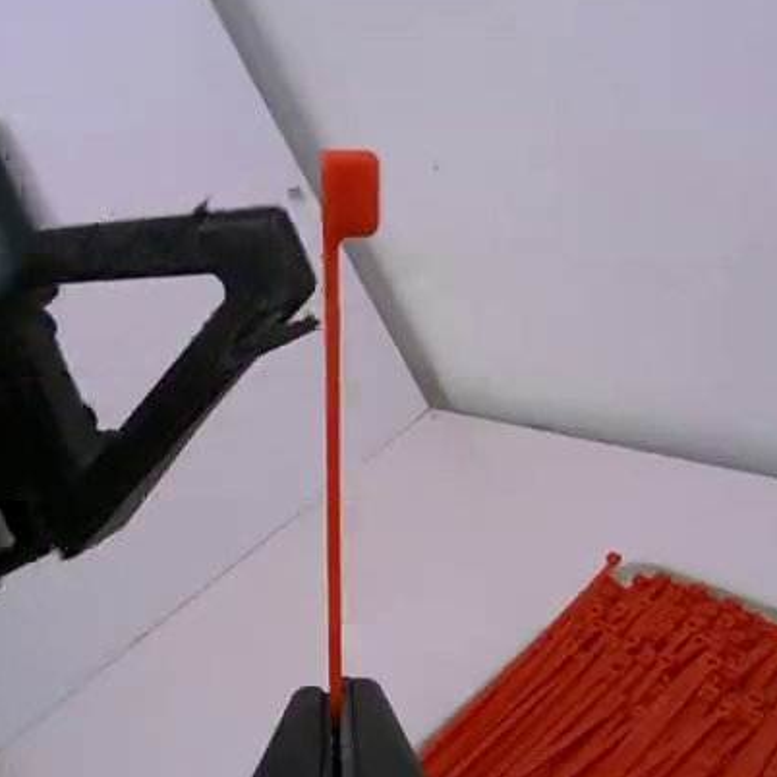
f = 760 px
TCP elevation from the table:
0.309 m
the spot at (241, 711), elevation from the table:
0.000 m
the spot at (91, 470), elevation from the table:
0.336 m
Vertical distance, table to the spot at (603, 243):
0.182 m
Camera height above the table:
0.372 m
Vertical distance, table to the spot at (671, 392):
0.047 m
